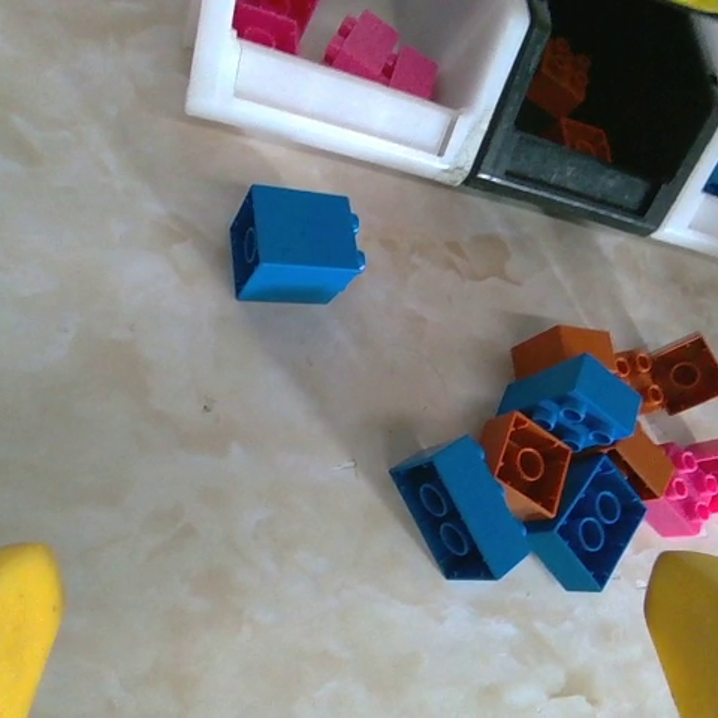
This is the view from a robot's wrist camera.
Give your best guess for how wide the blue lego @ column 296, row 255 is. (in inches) It measures about 1.9 in.
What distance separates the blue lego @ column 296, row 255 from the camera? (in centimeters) About 20.5 cm from the camera.
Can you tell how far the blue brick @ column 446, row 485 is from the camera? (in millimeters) It's about 203 mm away.
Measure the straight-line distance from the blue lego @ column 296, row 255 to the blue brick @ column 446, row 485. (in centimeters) My estimate is 9.5 cm.
